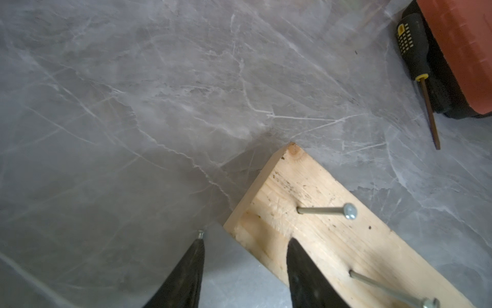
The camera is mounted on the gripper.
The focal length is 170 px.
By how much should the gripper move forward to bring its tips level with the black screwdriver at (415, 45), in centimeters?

22.5 cm.

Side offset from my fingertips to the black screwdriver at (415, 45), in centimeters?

24.7 cm to the right.

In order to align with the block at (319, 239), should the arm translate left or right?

Right.

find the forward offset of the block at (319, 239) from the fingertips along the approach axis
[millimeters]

18 mm.

